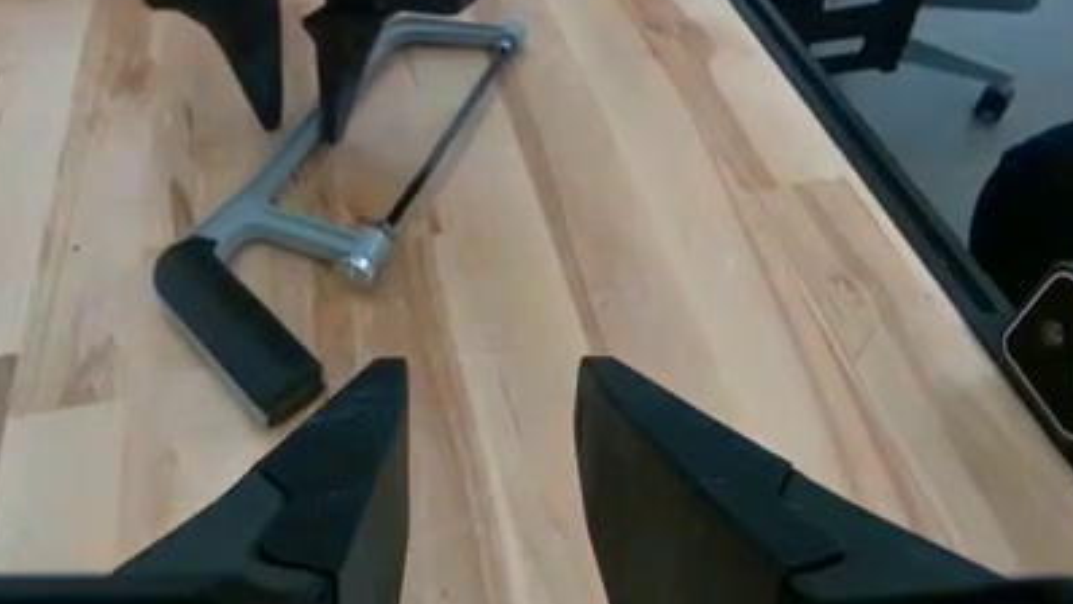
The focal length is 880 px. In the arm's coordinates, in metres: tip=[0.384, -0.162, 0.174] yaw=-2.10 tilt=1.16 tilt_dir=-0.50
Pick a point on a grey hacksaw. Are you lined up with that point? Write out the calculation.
Grey hacksaw: pixel (335, 192)
Going straight down, the gripper lands: below the image
Offset right in the image ≈ -0.061 m
Offset up in the image ≈ 0.247 m
Image right, in the arm's axes = (cos(yaw), sin(yaw)) = (cos(-2.10), sin(-2.10)) = (-0.505, -0.863)
Image up, in the arm's axes = (-sin(yaw), cos(yaw)) = (0.863, -0.505)
Move = offset right × image right + offset up × image up = -0.061 × (-0.505, -0.863) + 0.247 × (0.863, -0.505) = (0.244, -0.072) m
Goal = tip + move = (0.384, -0.162) + (0.244, -0.072) = (0.628, -0.234) m
Length of the move = √(0.244² + (-0.072)²) = 0.254 m
Lined up (within 0.02 m)? 0.254 ≥ 0.02, so no
